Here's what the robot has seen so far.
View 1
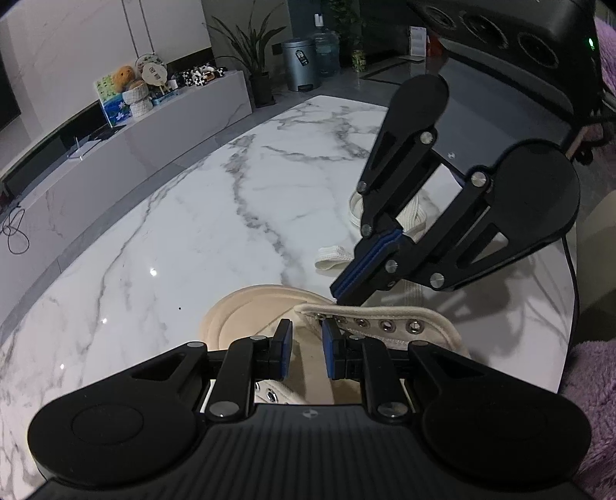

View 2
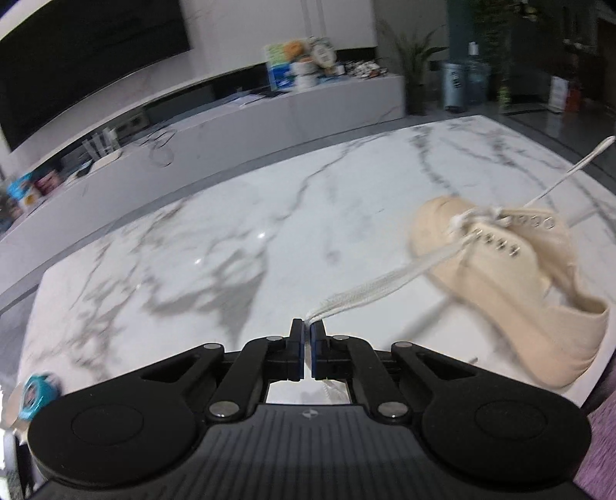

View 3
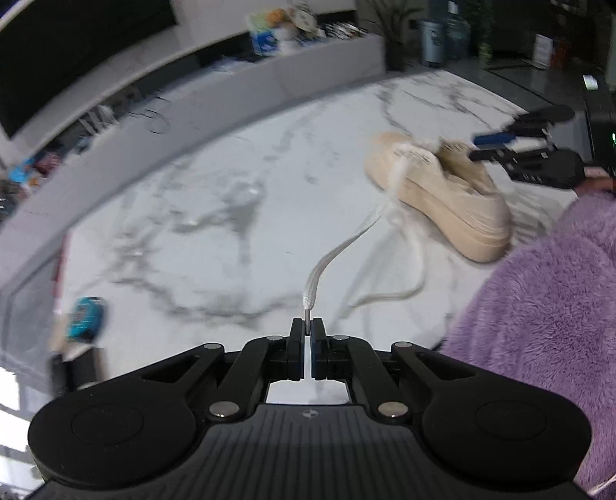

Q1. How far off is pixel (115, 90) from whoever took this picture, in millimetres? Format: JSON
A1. {"answer_mm": 1171}

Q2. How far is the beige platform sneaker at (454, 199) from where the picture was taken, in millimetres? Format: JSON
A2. {"answer_mm": 279}

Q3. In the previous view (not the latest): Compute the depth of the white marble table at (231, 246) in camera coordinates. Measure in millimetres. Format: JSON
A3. {"answer_mm": 372}

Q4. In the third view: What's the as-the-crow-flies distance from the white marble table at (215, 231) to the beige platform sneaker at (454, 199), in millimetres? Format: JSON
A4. {"answer_mm": 336}

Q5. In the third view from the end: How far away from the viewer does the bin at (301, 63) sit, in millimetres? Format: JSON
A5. {"answer_mm": 1689}

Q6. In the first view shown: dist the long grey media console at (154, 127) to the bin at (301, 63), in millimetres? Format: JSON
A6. {"answer_mm": 1130}

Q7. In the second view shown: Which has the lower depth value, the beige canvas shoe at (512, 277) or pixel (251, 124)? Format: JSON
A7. {"answer": "beige canvas shoe at (512, 277)"}

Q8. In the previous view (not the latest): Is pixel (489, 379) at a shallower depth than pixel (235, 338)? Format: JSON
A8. {"answer": true}

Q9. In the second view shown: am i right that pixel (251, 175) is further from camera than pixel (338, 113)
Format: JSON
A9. {"answer": false}

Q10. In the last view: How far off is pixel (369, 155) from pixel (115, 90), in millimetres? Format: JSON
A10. {"answer_mm": 1660}

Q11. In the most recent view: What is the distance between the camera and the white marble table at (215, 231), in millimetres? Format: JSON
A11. {"answer_mm": 425}

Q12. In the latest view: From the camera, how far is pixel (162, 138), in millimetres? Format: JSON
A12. {"answer_mm": 1312}

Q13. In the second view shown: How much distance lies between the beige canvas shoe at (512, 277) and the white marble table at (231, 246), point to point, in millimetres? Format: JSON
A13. {"answer_mm": 325}

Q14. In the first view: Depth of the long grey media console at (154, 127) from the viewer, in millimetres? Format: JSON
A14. {"answer_mm": 1181}

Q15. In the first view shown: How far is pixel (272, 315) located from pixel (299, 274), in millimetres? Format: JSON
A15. {"answer_mm": 99}

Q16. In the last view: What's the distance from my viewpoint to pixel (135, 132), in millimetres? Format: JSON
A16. {"answer_mm": 1203}

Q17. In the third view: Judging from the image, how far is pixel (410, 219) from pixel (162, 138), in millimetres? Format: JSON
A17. {"answer_mm": 1447}

